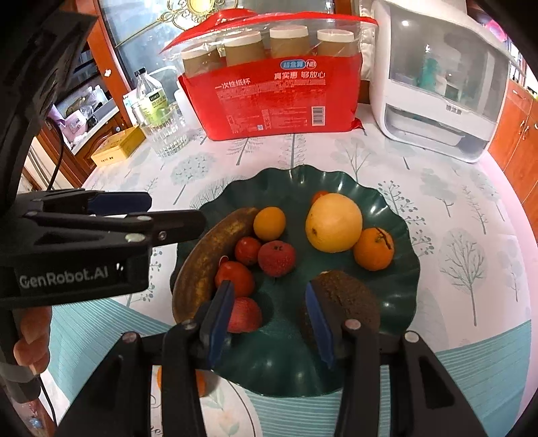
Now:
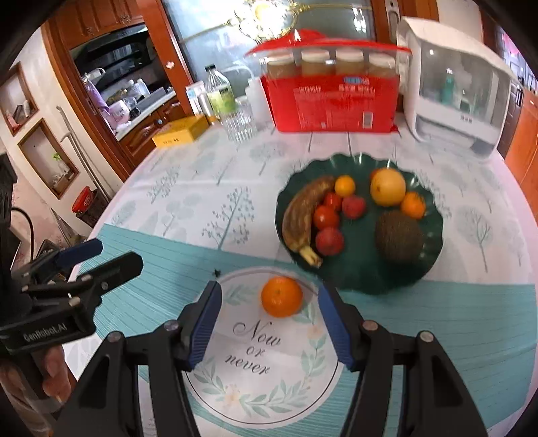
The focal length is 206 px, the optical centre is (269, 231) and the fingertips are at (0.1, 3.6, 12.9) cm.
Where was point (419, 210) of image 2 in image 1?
[383, 257]
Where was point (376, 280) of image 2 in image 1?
[305, 376]
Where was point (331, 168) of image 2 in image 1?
[257, 191]
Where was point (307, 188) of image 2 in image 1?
[209, 234]
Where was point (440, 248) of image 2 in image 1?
[414, 311]
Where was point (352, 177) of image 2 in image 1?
[282, 208]
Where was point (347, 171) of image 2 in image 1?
[279, 195]
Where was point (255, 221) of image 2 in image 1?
[162, 270]
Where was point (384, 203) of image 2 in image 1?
[328, 248]
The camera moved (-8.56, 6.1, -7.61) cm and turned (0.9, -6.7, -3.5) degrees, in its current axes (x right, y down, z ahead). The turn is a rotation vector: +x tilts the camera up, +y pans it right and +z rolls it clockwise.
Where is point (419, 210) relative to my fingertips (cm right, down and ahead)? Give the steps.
In image 1: (383, 257)
Lens distortion: too large to triangulate
Estimated depth ≈ 22.2 cm
Right of the camera ≈ 20.0 cm
Down from the camera ≈ -2.8 cm
From the fingertips = (right, down, depth) - fingertips = (20.0, -2.8, 22.2) - (0.1, 3.6, 12.9) = (19.9, -6.4, 9.3) cm
Between the fingers? no
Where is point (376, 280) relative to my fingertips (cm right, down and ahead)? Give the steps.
In image 1: (305, 376)
Lens distortion: too large to triangulate
Estimated depth ≈ 20.6 cm
Right of the camera ≈ 12.1 cm
Down from the camera ≈ 5.6 cm
From the fingertips = (right, down, depth) - fingertips = (12.1, 5.6, 20.6) - (0.1, 3.6, 12.9) = (12.0, 2.0, 7.7) cm
Between the fingers? no
